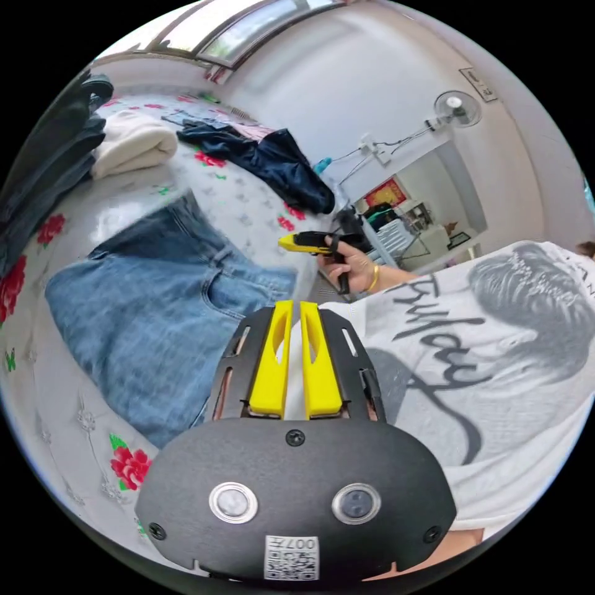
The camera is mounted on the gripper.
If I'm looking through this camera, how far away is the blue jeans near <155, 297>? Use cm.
Looks like 20.5cm.
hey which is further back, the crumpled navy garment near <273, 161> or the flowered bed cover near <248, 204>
The crumpled navy garment is further.
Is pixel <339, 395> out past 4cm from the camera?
yes
